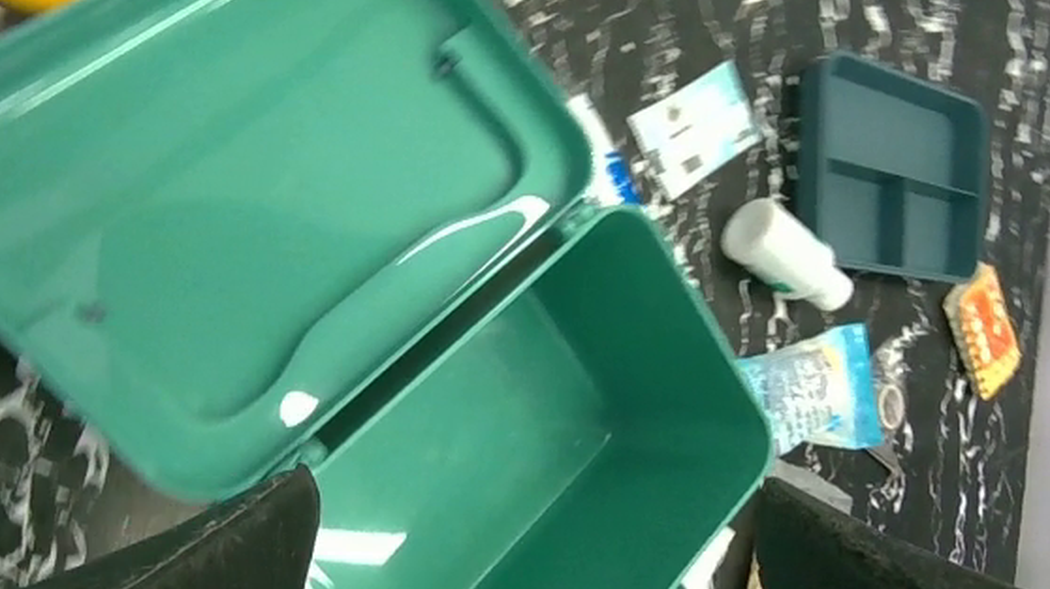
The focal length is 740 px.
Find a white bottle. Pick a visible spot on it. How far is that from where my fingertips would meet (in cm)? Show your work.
Where the fingertips would meet: at (530, 484), depth: about 14.9 cm
White bottle: at (764, 239), depth: about 47.7 cm
Ahead = object depth - fingertip depth = 47.7 - 14.9 = 32.8 cm
Right of the fingertips: about 14.8 cm
Down from the fingertips: about -11.7 cm
Straight-line distance = sqrt(ahead^2 + right^2 + down^2) = sqrt(32.8^2 + 14.8^2 + (-11.7)^2) = 37.8 cm
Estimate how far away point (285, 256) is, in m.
0.275
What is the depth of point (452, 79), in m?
0.311
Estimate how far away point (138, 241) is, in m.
0.255
